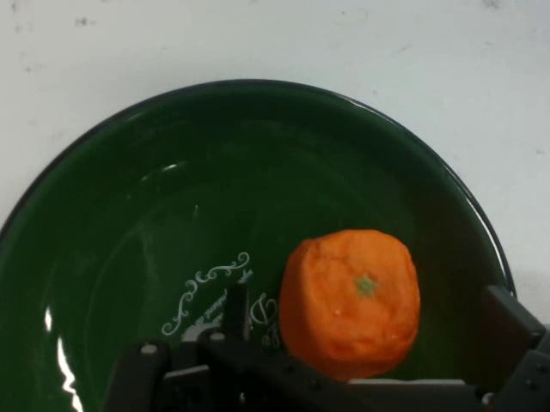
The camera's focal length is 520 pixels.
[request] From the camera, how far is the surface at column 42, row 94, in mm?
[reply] 281 mm
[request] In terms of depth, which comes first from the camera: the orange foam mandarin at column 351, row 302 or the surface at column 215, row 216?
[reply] The orange foam mandarin at column 351, row 302
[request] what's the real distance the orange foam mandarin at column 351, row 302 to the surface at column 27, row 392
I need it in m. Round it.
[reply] 0.13 m
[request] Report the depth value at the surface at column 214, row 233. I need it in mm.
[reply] 250 mm
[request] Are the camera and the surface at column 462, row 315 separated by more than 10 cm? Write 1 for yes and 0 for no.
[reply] 1
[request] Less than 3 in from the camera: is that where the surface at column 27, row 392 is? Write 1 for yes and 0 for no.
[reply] 0
